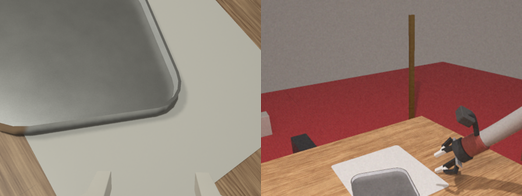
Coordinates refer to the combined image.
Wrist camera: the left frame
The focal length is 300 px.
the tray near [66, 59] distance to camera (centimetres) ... 26.9
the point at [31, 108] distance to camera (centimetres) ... 23.6
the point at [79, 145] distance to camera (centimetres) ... 23.4
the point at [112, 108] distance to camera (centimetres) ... 25.6
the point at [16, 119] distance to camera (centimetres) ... 22.8
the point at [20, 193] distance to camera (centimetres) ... 20.6
